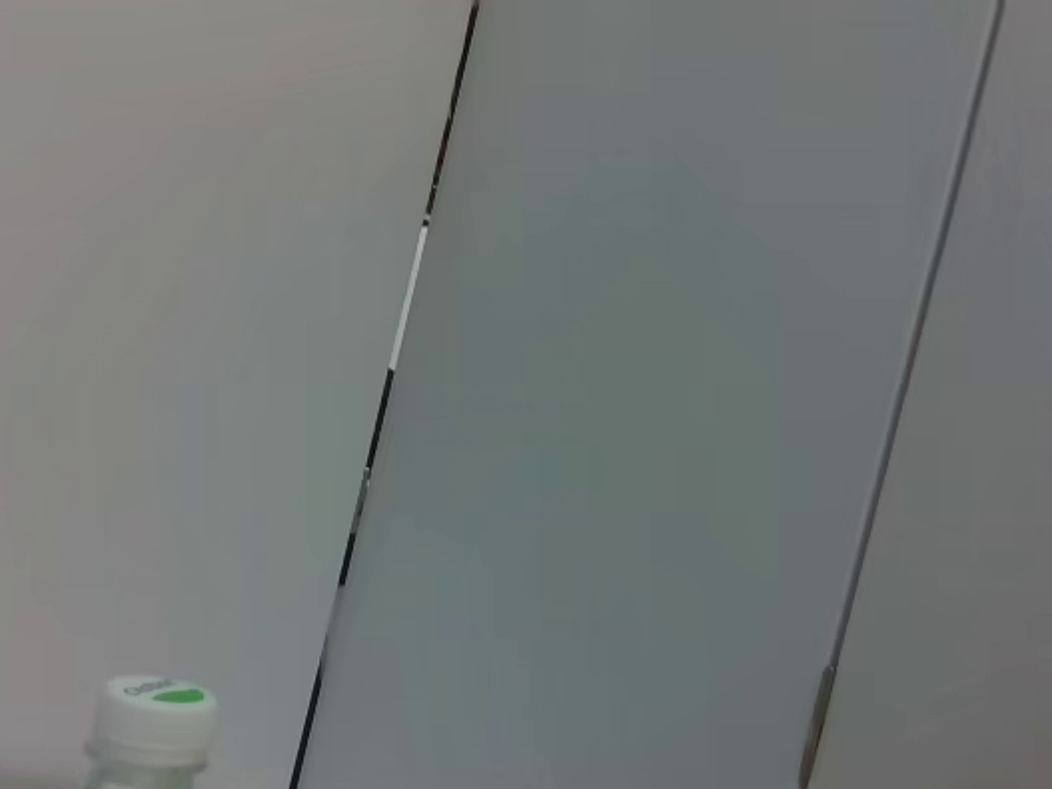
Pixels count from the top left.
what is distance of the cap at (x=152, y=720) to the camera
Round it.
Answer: Looks like 33cm.
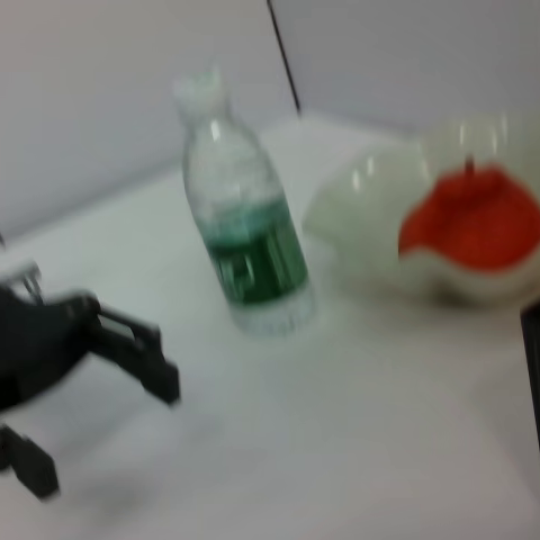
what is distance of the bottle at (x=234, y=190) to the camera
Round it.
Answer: Looks like 40cm.
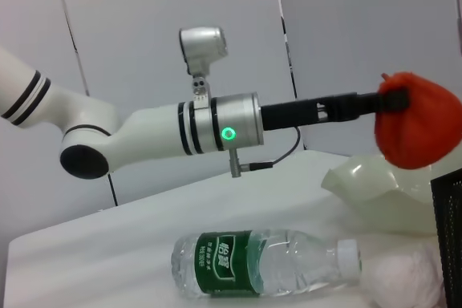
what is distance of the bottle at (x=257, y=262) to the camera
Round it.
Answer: Looks like 44cm.
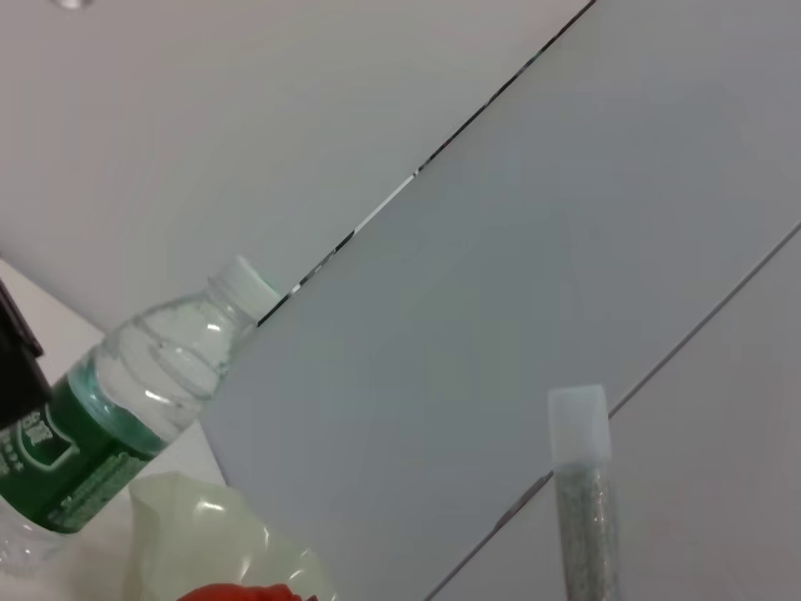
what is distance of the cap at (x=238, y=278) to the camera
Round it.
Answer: Looks like 36cm.
